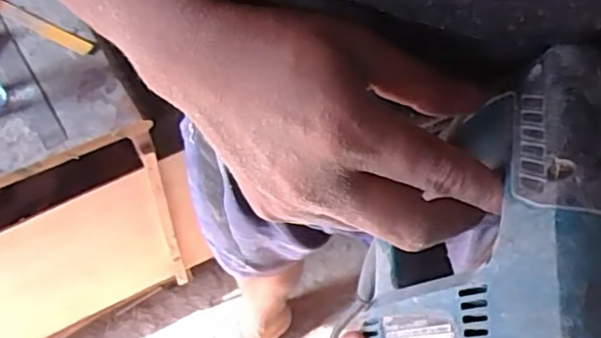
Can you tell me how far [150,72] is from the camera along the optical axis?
0.290 meters

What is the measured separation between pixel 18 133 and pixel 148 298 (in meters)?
0.577

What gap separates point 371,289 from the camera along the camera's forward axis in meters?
0.442

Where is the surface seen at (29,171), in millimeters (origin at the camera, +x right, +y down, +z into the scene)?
(-358, 3, 817)

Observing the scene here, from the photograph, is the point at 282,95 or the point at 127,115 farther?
the point at 127,115

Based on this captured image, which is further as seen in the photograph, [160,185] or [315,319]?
[315,319]

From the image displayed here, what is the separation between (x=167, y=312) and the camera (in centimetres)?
130.7

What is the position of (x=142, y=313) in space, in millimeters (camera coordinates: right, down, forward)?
(-331, 302, 1307)

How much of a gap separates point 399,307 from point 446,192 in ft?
0.267

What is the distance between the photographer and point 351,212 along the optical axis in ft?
0.854

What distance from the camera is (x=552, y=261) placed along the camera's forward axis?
227mm

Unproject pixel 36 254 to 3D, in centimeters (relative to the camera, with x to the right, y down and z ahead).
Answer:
(-41.9, 13.5, 98.1)

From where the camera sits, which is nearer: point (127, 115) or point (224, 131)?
point (224, 131)

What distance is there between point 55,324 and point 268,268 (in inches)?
22.76

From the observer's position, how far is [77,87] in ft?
2.880

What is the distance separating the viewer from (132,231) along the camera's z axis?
1.062 meters

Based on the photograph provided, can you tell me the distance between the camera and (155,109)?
95.1 cm

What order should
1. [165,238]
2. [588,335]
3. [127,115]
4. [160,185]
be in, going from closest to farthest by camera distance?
[588,335] < [127,115] < [160,185] < [165,238]

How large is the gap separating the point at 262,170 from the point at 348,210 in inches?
1.61

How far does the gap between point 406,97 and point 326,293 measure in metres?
1.141

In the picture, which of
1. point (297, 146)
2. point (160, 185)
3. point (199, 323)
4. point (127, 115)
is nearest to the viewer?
point (297, 146)

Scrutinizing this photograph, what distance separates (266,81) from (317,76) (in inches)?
0.87

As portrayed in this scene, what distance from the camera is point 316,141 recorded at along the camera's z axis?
24.4 cm
